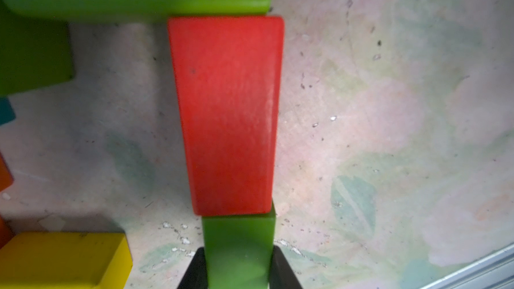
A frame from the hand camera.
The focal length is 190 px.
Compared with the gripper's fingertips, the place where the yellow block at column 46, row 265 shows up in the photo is lower.
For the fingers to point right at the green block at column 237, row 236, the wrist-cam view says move up.
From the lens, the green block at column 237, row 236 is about 7 centimetres away.
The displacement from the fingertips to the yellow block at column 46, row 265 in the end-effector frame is 9 centimetres left, 1 centimetre down and 1 centimetre back.
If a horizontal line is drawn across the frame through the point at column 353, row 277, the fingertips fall above it.
